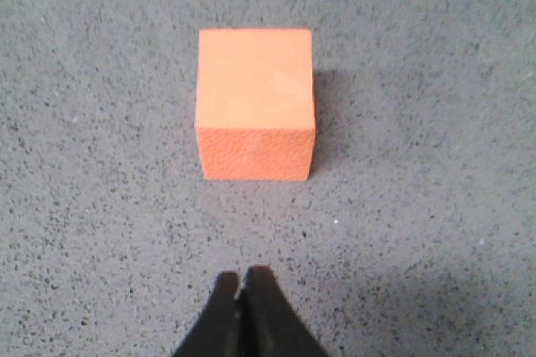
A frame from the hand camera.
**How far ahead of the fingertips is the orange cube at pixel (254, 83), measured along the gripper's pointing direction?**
6.4 in

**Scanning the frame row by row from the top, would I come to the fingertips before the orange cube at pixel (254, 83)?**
no

